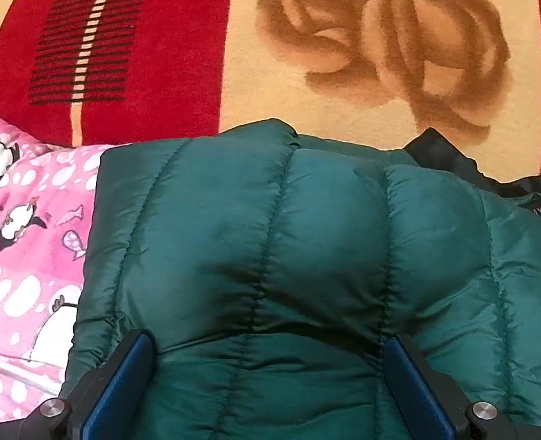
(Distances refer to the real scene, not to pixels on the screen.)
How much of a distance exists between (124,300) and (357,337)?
75 millimetres

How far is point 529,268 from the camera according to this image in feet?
0.40

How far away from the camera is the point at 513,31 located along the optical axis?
0.676ft

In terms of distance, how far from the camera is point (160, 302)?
0.344 feet

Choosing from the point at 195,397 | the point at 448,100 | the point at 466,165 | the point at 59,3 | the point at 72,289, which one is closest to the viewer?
the point at 195,397

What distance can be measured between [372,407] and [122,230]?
0.10m

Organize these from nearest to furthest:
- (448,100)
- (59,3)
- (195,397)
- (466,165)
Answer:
(195,397) → (466,165) → (448,100) → (59,3)

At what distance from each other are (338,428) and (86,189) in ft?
0.66

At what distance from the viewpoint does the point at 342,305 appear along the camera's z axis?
4.22 inches

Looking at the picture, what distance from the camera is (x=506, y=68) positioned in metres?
0.21

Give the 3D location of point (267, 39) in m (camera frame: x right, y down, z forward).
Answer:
(-0.002, -0.135, 0.239)

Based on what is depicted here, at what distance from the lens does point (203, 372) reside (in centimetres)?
9.5

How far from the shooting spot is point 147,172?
0.14 metres

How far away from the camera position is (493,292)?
110mm

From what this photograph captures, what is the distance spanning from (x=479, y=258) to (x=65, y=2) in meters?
0.40

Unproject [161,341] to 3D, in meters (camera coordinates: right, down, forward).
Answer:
(-0.034, 0.037, 0.100)

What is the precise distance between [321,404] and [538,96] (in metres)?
0.29

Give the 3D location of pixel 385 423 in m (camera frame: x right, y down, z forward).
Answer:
(0.033, 0.058, 0.085)

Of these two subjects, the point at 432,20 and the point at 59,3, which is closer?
the point at 432,20

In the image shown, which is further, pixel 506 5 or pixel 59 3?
pixel 59 3

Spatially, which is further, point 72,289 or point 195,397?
point 72,289

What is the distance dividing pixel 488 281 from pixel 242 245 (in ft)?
0.30

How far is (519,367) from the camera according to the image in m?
0.09
